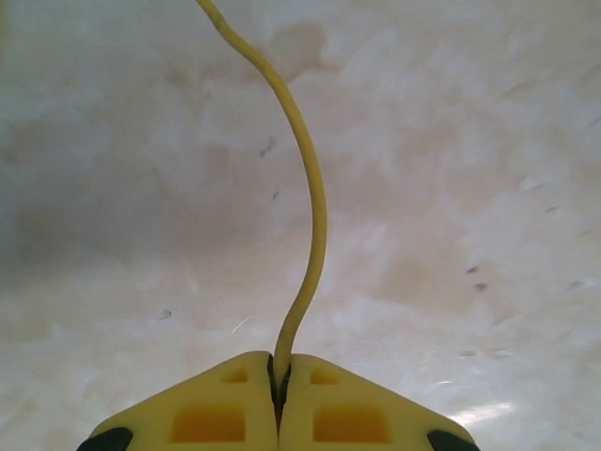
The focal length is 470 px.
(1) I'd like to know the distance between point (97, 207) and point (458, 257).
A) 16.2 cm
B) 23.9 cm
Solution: A
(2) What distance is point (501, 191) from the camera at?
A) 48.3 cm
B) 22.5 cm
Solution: B
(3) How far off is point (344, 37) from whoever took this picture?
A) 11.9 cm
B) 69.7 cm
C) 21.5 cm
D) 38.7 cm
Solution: C
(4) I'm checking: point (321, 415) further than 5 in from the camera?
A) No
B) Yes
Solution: A
